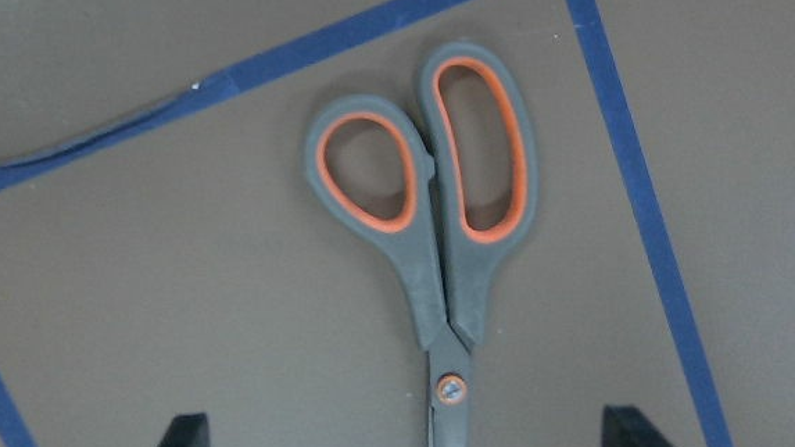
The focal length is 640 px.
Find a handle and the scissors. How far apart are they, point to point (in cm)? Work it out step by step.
Handle: pixel (472, 251), depth ≈ 22.1 cm
Scissors: pixel (444, 275), depth ≈ 22.5 cm
Offset in the image plane ≈ 1.2 cm
Depth offset = 22.5 - 22.1 = 0.4 cm
Total distance = √(offset in the image plane² + depth offset²) = √(1.2² + 0.4²) = 1.3 cm
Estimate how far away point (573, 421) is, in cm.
24.5
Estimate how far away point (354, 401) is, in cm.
23.6
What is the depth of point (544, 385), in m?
0.242
